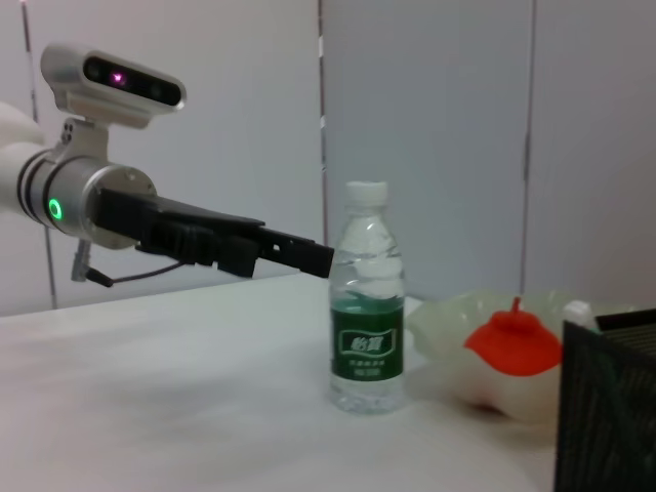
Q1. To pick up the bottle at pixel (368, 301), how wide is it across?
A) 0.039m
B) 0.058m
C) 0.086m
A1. B)

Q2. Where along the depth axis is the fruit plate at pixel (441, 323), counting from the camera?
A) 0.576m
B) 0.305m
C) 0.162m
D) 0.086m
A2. A)

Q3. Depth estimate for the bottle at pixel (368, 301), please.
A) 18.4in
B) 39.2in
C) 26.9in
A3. A)

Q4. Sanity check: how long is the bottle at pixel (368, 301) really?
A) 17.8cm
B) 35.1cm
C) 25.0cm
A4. A)

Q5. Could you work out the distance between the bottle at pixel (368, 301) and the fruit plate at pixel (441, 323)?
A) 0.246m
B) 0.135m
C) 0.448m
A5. B)

